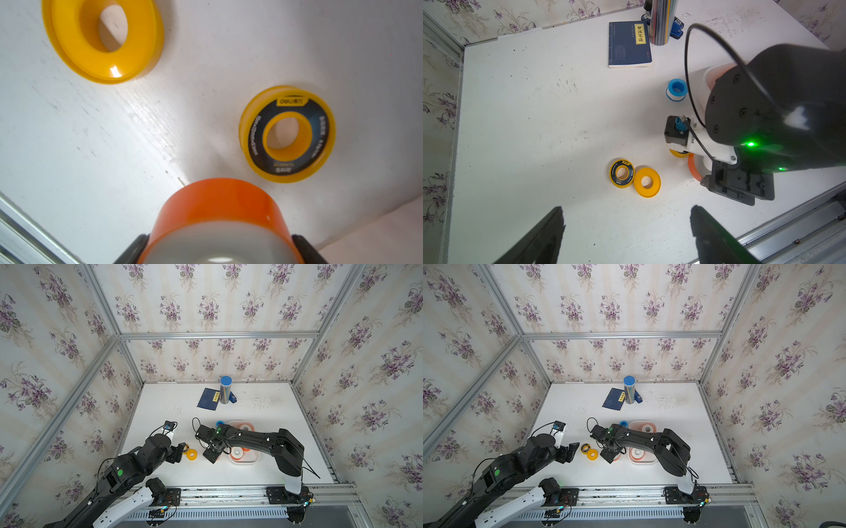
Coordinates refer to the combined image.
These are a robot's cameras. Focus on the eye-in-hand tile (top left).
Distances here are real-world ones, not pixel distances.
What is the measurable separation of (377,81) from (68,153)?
0.212m

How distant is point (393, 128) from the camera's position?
0.124 metres

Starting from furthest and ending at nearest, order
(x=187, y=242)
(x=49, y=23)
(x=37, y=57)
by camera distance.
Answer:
(x=37, y=57) > (x=49, y=23) > (x=187, y=242)

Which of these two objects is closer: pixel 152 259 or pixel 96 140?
pixel 152 259

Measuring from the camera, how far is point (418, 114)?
12.1 cm

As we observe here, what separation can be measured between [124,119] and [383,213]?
20.3 cm

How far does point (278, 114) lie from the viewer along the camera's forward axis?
10.7 centimetres

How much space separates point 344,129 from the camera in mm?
125

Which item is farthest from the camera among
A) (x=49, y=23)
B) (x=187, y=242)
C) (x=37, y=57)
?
(x=37, y=57)

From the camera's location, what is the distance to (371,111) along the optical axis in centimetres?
12.1

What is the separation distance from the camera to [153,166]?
13.7 centimetres

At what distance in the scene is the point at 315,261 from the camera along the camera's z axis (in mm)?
71

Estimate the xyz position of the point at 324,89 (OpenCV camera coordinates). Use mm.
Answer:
(72, -25, 119)

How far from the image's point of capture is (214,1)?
0.109 metres

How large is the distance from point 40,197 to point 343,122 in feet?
0.748

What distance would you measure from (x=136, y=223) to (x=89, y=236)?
1.69 inches

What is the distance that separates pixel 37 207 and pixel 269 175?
179 mm

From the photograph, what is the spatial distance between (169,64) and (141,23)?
0.026 meters

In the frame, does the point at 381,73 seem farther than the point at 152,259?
Yes

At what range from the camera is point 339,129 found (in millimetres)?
125

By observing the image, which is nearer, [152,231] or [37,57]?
[152,231]

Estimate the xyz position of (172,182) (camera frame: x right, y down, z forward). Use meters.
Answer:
(-0.029, 0.035, 0.139)

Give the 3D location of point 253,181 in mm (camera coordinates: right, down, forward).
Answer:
(31, 34, 137)
